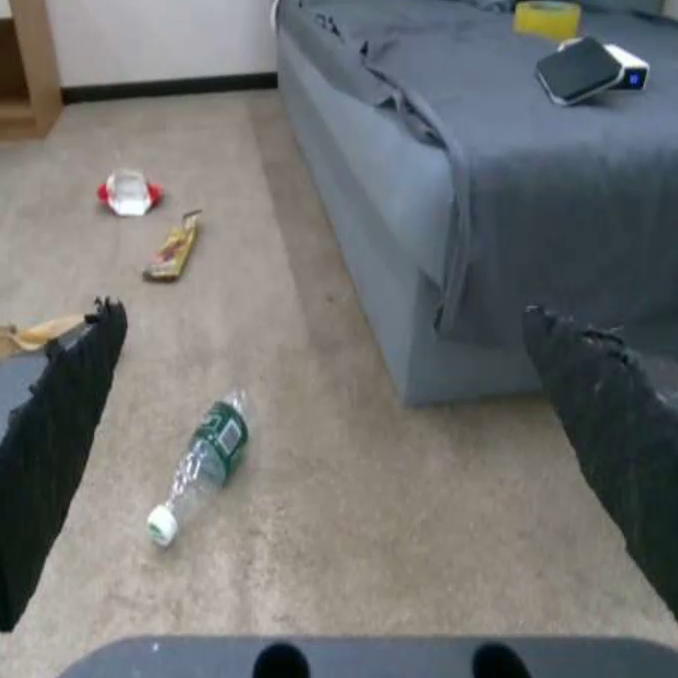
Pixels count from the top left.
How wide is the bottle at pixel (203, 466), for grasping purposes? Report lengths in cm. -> I'd say 6cm.
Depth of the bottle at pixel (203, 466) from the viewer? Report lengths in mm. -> Estimated at 605mm.
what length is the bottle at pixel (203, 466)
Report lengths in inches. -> It comes to about 9in.
